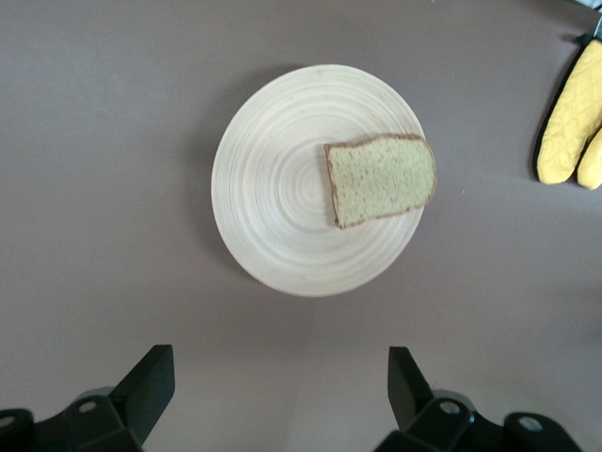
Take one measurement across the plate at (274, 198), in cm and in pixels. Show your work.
True size ≈ 30.4 cm
Edges: (315, 297), (318, 65)
Apparent size = sqrt((318 - 315)^2 + (297 - 65)^2) = 232 px
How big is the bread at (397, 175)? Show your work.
True size ≈ 14.4 cm
Edges: (331, 187), (435, 169)
Apparent size = sqrt((435 - 331)^2 + (187 - 169)^2) = 106 px
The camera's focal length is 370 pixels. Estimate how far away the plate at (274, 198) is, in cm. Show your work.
Distance = focal length * true size / apparent size = 370 * 30.4 / 232 = 48.5 cm
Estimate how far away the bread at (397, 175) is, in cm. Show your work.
Distance = focal length * true size / apparent size = 370 * 14.4 / 106 = 50.3 cm
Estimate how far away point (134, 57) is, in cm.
40.5
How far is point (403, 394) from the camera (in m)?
0.12
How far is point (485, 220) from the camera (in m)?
0.62
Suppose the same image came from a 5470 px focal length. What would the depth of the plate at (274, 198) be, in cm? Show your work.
Distance = focal length * true size / apparent size = 5470 * 30.4 / 232 = 716.8 cm
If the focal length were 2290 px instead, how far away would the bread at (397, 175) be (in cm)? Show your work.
Distance = focal length * true size / apparent size = 2290 * 14.4 / 106 = 311.1 cm
